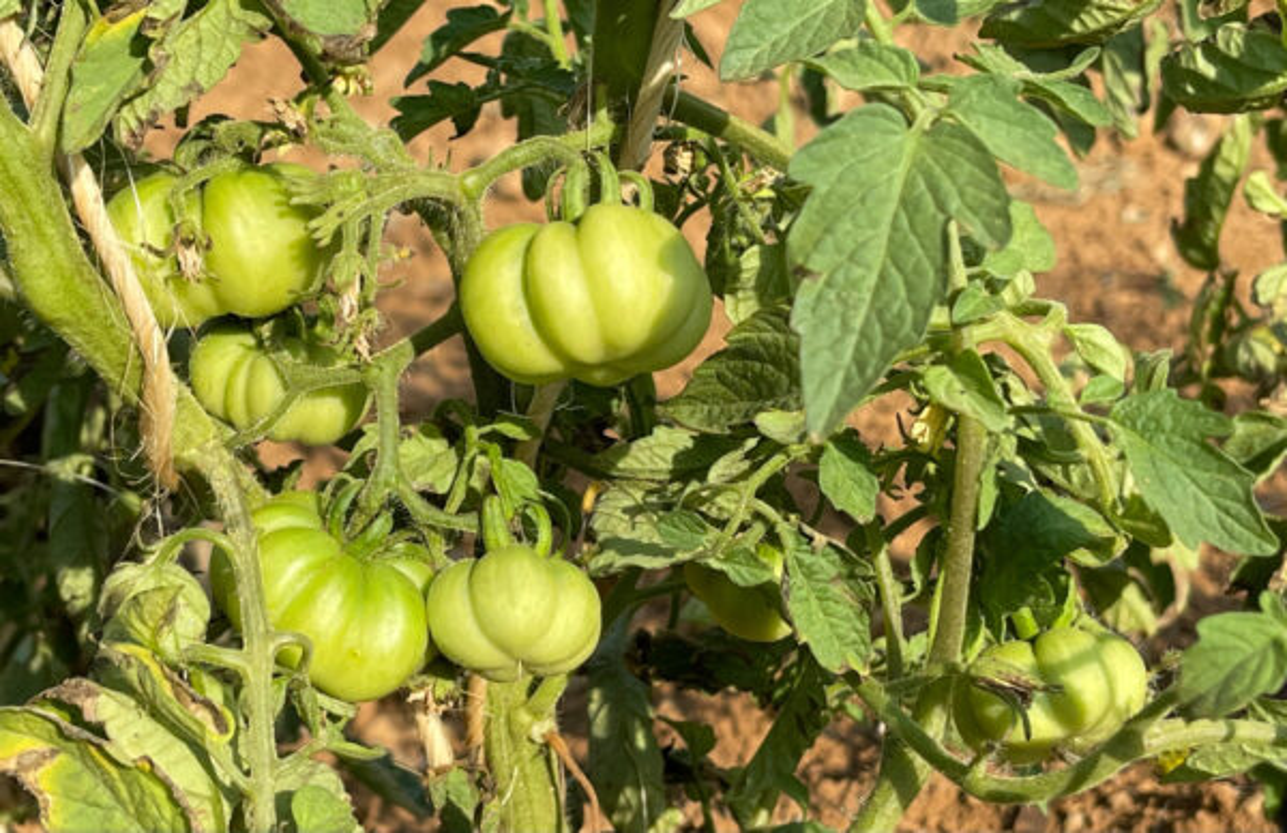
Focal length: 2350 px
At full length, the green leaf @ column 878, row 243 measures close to 88 millimeters.
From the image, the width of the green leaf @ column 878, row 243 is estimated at 54 millimeters.
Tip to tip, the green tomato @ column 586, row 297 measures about 76 millimeters.
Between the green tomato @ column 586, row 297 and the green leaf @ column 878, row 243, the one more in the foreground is the green leaf.
